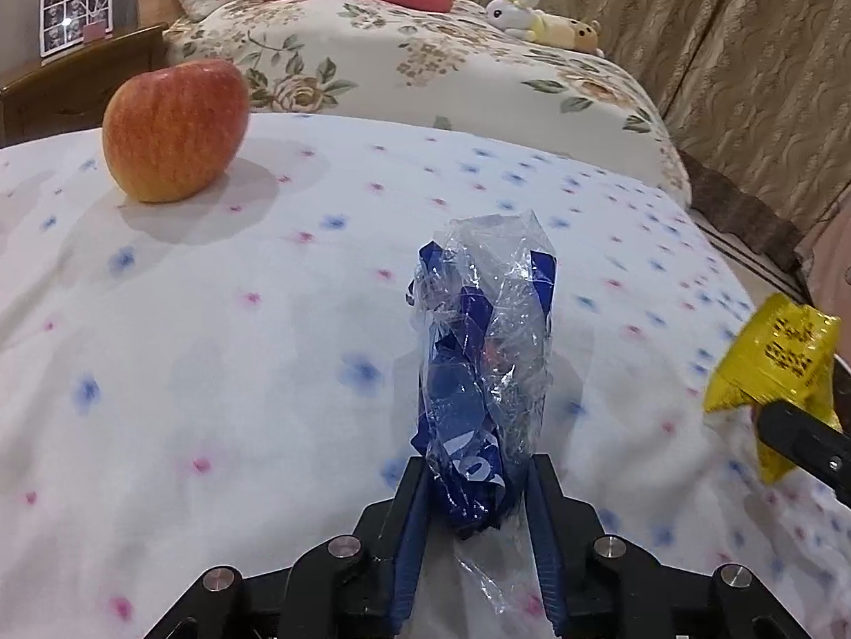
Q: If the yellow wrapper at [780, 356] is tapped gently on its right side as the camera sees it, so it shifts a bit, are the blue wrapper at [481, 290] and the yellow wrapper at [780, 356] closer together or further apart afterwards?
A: closer together
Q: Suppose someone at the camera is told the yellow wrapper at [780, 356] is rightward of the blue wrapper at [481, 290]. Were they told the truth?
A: yes
